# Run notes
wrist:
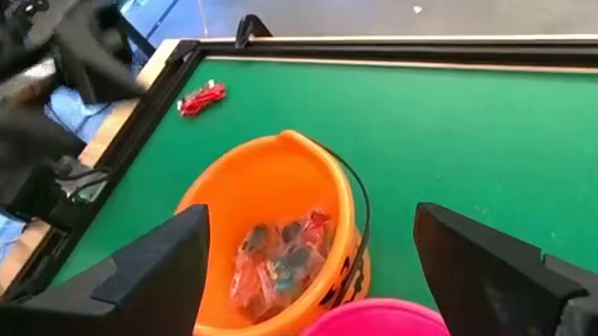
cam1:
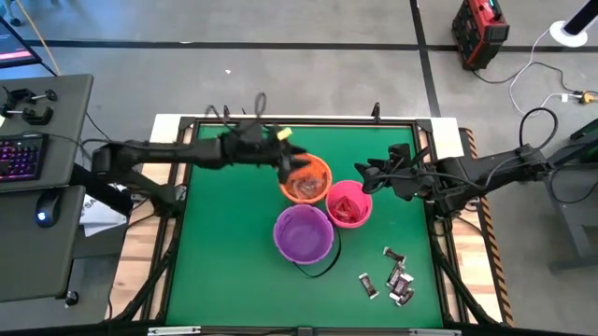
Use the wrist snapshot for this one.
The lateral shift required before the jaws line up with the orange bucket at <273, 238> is 1.7 cm to the left.
